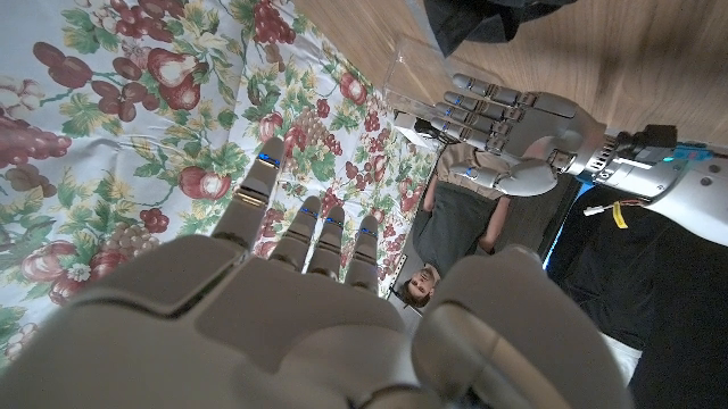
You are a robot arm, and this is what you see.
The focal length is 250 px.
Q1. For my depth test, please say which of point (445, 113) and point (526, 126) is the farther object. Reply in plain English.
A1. As for point (445, 113) and point (526, 126), the farther away is point (445, 113).

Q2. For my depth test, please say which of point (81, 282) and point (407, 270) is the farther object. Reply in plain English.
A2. As for point (81, 282) and point (407, 270), the farther away is point (407, 270).

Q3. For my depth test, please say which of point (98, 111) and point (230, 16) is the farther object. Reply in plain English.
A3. As for point (98, 111) and point (230, 16), the farther away is point (230, 16).

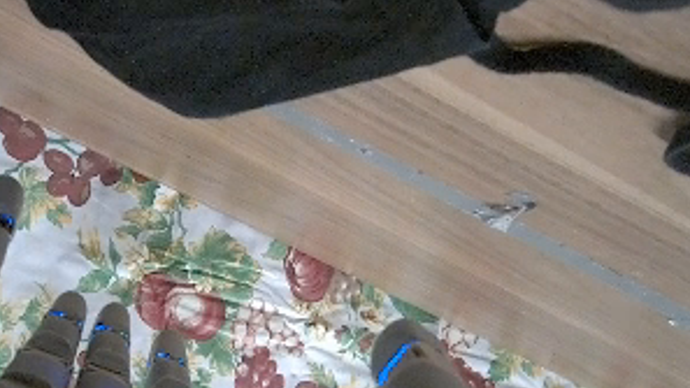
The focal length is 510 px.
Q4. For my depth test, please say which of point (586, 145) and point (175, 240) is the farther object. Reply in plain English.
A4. As for point (586, 145) and point (175, 240), the farther away is point (175, 240).

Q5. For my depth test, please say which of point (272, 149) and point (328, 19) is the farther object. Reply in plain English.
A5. As for point (272, 149) and point (328, 19), the farther away is point (272, 149).

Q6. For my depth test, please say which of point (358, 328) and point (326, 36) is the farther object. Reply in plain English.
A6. As for point (358, 328) and point (326, 36), the farther away is point (358, 328).

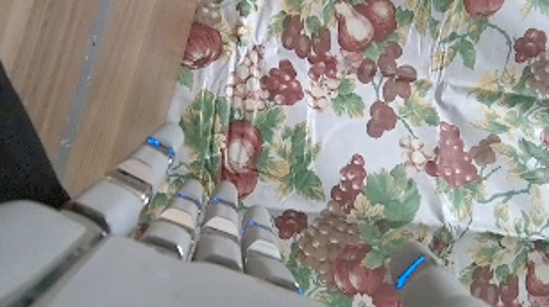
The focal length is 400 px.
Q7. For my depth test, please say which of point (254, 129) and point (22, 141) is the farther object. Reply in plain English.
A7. As for point (254, 129) and point (22, 141), the farther away is point (254, 129).

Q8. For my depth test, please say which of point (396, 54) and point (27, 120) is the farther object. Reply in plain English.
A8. As for point (396, 54) and point (27, 120), the farther away is point (396, 54).

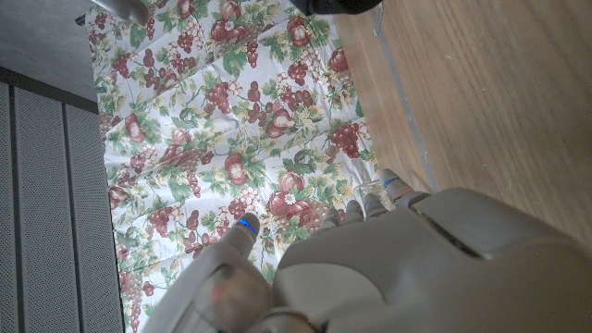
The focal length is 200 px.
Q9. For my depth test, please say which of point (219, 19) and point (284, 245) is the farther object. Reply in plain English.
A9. As for point (219, 19) and point (284, 245), the farther away is point (219, 19).

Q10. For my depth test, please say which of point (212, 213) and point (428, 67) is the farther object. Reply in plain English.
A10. As for point (212, 213) and point (428, 67), the farther away is point (212, 213).

